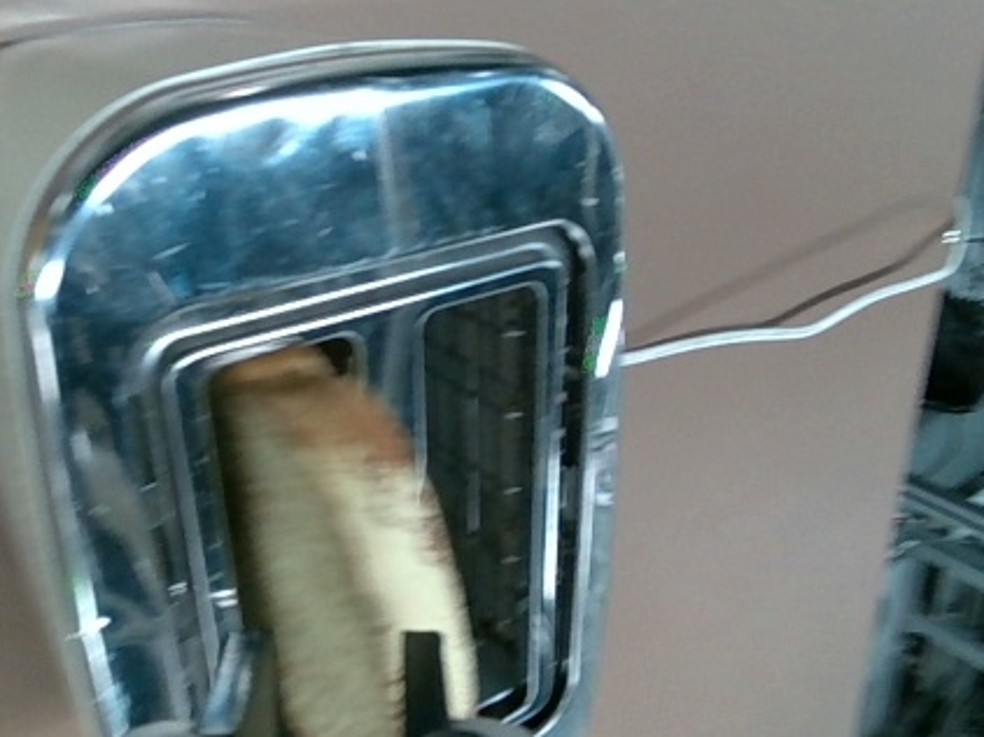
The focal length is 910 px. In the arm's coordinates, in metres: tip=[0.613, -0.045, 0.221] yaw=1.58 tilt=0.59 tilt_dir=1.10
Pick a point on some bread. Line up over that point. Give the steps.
Bread: pixel (336, 523)
Spot straight below the gripper: (253, 571)
Error right in the picture ≈ 0.013 m
Error up in the picture ≈ 0.016 m
Picture right, in the arm's axes = (cos(yaw), sin(yaw)) = (cos(1.58), sin(1.58)) = (-0.009, 1.000)
Picture up, in the arm's axes = (-sin(yaw), cos(yaw)) = (-1.000, -0.009)
Move = error right × picture right + error up × picture up = 0.013 × (-0.009, 1.000) + 0.016 × (-1.000, -0.009) = (-0.016, 0.013) m
Target = tip + move = (0.613, -0.045) + (-0.016, 0.013) = (0.597, -0.032) m
Distance to move = √((-0.016)² + 0.013²) = 0.021 m
Lined up before moving (within 0.02 m)? 0.021 ≥ 0.02, so no
